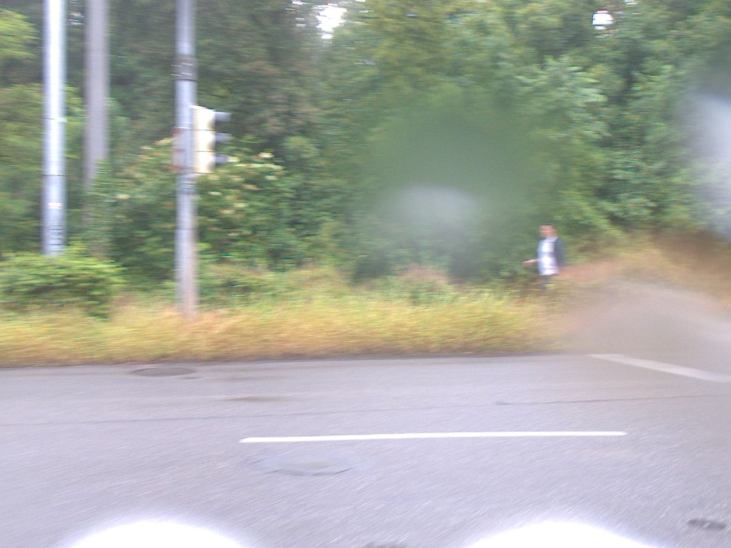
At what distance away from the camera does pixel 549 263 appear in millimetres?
18282

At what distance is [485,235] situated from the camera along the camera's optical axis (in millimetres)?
21086

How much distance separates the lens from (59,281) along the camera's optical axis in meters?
12.7

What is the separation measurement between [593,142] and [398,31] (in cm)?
569

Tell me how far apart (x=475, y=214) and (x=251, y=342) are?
8.50 meters

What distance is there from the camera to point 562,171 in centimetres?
2157

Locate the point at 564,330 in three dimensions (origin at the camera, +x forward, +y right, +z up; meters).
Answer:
(14.07, 2.87, -0.77)

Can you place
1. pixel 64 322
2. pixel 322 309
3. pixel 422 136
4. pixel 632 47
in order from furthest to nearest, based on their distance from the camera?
pixel 632 47 → pixel 422 136 → pixel 322 309 → pixel 64 322

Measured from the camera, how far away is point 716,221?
21952 mm

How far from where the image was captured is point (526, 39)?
29.3m

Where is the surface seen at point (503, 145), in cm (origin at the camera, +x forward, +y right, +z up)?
(2233, 318, 282)

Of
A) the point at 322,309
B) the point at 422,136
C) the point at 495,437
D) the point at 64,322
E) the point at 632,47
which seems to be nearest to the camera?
the point at 495,437

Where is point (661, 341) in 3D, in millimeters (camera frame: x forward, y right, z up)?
(14390, 4378, -950)

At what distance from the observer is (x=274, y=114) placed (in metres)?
22.6

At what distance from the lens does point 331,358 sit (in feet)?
41.8

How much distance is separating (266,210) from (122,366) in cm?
965

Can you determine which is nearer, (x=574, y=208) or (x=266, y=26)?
(x=574, y=208)

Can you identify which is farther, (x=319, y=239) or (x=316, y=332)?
(x=319, y=239)

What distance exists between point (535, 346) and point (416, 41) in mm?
13051

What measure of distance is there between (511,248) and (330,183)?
4733 mm

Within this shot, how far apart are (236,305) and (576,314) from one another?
5.60 meters

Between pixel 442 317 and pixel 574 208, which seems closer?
pixel 442 317

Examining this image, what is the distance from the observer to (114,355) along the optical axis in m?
12.1
